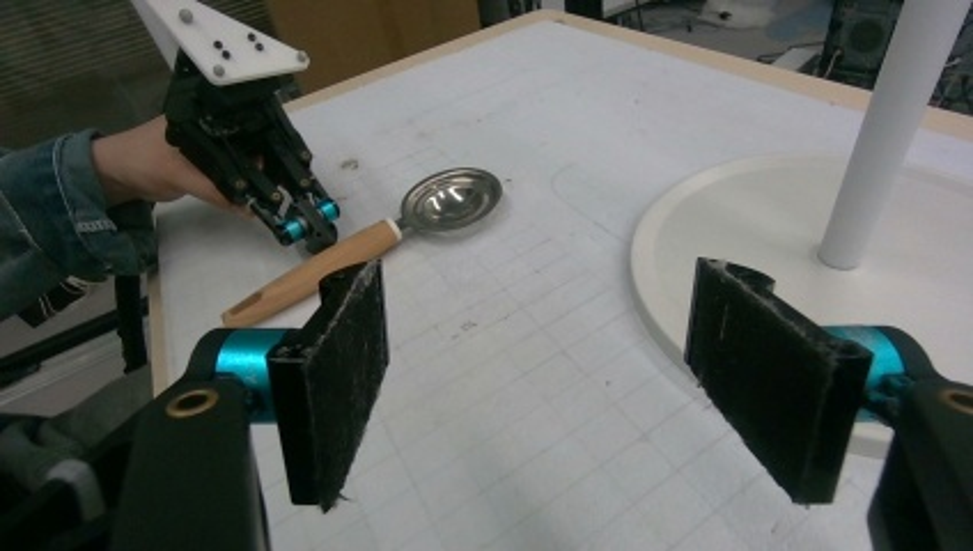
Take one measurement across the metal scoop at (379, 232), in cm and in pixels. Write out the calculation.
Actual span ≈ 17.2 cm
Edge pixels: (263, 287), (496, 179)
Span in pixels = √((496 - 263)² + (287 - 179)²) = 257 px
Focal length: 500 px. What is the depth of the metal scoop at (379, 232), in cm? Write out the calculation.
Depth = focal length · actual span / span in pixels = 500 · 17.2 / 257 = 33.5 cm
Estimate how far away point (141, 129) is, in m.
0.345
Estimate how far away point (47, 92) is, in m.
2.065
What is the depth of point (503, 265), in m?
0.313
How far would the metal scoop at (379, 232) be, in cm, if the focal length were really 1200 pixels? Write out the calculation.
Depth = focal length · actual span / span in pixels = 1200 · 17.2 / 257 = 80.3 cm
